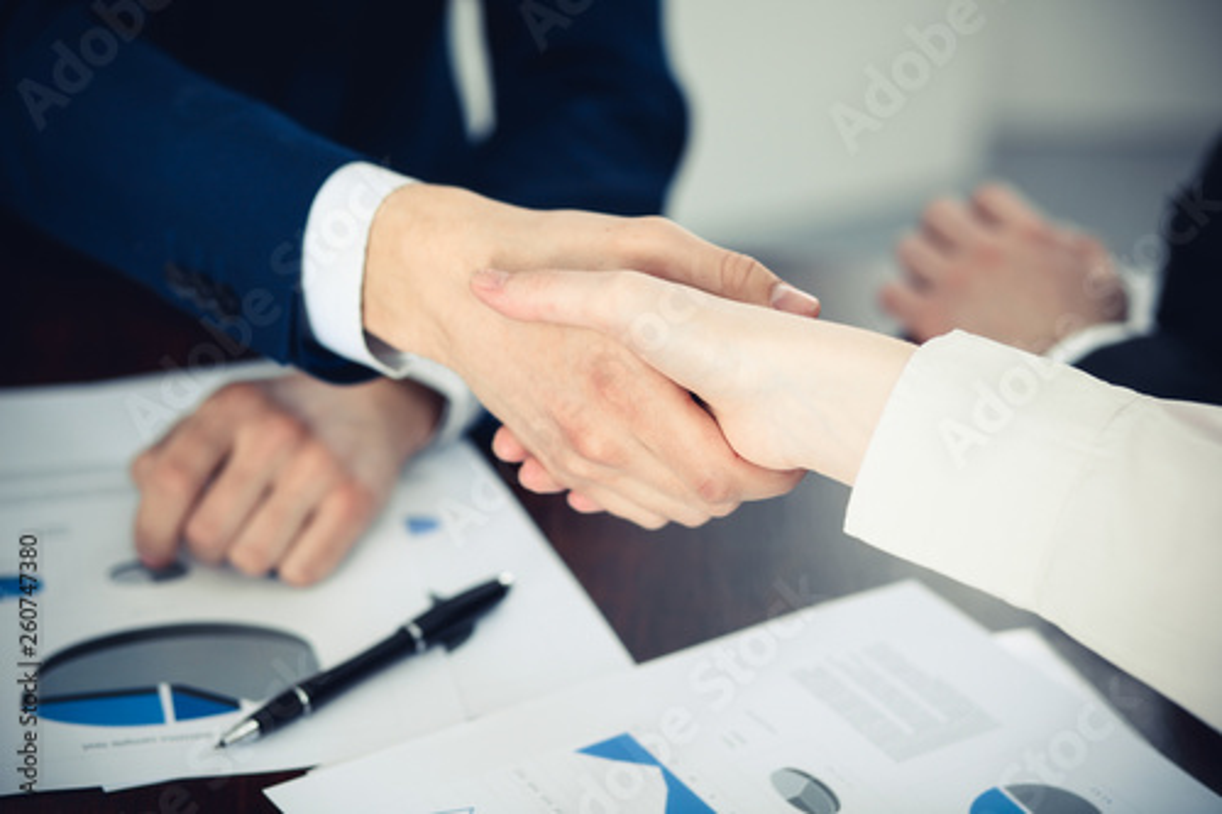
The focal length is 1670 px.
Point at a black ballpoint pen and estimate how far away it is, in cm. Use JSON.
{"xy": [375, 658], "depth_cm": 61.4}
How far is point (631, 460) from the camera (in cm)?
65.2
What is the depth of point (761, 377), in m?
0.614
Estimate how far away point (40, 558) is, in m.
0.673
